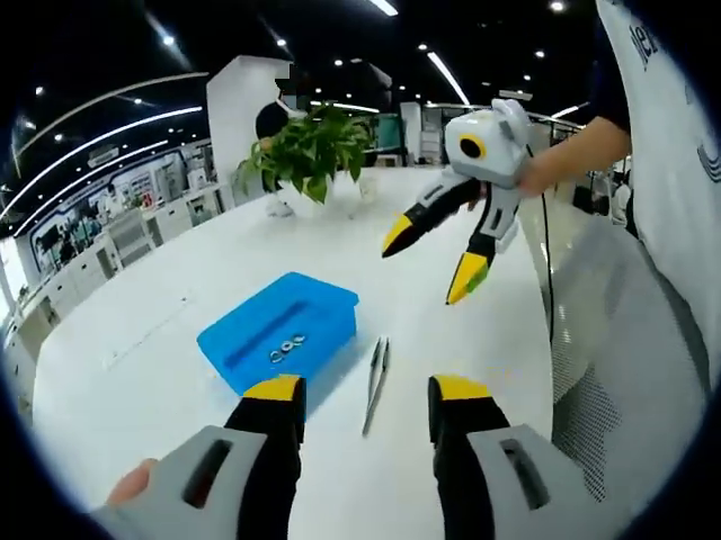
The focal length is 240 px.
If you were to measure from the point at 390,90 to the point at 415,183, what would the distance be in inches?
48.07

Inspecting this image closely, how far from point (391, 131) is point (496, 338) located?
1750 mm

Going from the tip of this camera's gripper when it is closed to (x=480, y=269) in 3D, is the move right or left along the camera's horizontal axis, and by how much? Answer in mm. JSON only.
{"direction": "right", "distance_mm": 97}

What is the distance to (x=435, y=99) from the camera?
4.651 m

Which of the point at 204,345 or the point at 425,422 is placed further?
the point at 204,345

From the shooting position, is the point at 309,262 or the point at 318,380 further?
the point at 309,262

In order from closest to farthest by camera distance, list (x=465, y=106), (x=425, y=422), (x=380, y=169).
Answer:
(x=425, y=422) < (x=380, y=169) < (x=465, y=106)

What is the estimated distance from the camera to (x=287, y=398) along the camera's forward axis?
8.1 centimetres

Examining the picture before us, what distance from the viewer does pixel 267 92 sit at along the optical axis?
2913 mm

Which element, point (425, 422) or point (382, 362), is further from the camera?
point (382, 362)

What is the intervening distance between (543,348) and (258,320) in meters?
0.365

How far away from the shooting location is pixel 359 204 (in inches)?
31.05

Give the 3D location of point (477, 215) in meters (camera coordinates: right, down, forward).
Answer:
(0.331, -0.162, 0.628)

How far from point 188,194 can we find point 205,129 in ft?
5.549

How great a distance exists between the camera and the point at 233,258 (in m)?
0.506

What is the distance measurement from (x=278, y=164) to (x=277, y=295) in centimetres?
40.7

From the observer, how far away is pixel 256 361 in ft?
0.810

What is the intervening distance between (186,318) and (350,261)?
0.324 metres

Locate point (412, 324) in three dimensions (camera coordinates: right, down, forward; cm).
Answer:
(6.1, 6.8, 28.9)

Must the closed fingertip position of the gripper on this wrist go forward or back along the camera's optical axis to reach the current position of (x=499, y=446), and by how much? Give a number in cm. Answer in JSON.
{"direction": "back", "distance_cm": 6.6}

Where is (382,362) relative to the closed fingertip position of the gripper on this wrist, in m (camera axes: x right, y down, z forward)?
(0.016, 0.042, 0.128)

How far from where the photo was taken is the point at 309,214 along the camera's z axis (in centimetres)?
71.8

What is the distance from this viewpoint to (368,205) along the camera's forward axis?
76.9 cm

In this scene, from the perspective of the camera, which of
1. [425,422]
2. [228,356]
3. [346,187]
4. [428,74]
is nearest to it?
[425,422]

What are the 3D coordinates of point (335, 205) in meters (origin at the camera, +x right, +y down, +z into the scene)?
(-0.102, -0.228, 0.802)

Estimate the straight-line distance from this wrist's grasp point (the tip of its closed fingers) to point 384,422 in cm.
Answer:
10.4

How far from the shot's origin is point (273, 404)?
0.074 m
